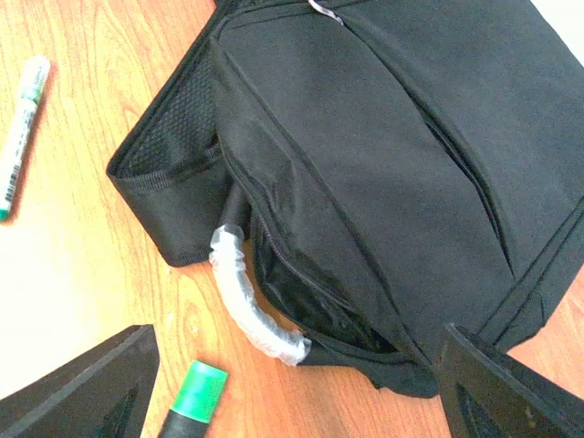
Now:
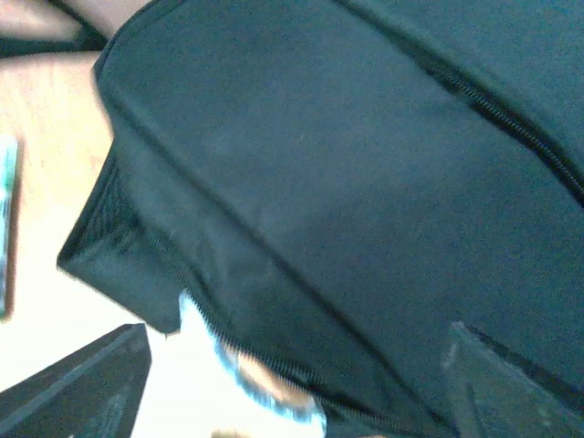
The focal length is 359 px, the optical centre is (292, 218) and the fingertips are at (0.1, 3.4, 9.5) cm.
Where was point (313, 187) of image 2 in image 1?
[359, 167]
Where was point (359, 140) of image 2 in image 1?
[387, 147]
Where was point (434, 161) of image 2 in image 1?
[425, 173]
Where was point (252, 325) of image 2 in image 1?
[307, 245]
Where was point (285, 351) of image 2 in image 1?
[324, 268]
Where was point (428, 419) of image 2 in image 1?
[404, 332]
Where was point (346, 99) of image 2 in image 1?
[381, 120]
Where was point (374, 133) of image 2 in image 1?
[395, 146]
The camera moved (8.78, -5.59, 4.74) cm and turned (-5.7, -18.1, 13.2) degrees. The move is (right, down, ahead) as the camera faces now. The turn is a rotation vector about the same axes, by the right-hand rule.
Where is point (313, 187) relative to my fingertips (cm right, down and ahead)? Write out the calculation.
Same point in image 1: (359, 167)
Lens distortion: small
Corrected for the turn = (359, 167) rotated by (5.7, 18.1, -13.2) degrees = (470, 91)
Parallax in x = 470 - 313 = 157 px
Pixels from centre = 470 - 292 = 178 px
Depth = (focal length * move right - pixels from centre * move ahead) / parallax = (359 * 8.78 - 178 * 4.74) / 157 = (3152.02 - 843.72) / 157 = 2308.3 / 157 = 14.7 cm
Right of the camera = (x - centre x) * depth / focal length = (313 - 292) * 14.7 / 359 = 0.9 cm
Down from the camera = (y - centre y) * depth / focal length = (187 - 218) * 14.7 / 359 = -1.3 cm
Offset = (right, down, depth) - fingertips = (0.9, -1.3, 14.7) - (0.1, 3.4, 9.5) = (0.8, -4.7, 5.2) cm
Would closing now pinch that exact spot? no
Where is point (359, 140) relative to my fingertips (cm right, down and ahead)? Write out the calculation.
Same point in image 1: (387, 147)
Lens distortion: small
Corrected for the turn = (387, 147) rotated by (5.7, 18.1, -13.2) degrees = (500, 58)
Parallax in x = 500 - 359 = 141 px
Pixels from centre = 500 - 292 = 208 px
Depth = (focal length * move right - pixels from centre * move ahead) / parallax = (359 * 8.78 - 208 * 4.74) / 141 = (3152.02 - 985.92) / 141 = 2166.1 / 141 = 15.4 cm
Right of the camera = (x - centre x) * depth / focal length = (359 - 292) * 15.4 / 359 = 2.9 cm
Down from the camera = (y - centre y) * depth / focal length = (140 - 218) * 15.4 / 359 = -3.3 cm
Offset = (right, down, depth) - fingertips = (2.9, -3.3, 15.4) - (0.1, 3.4, 9.5) = (2.8, -6.7, 5.9) cm
Would closing now pinch that exact spot? no
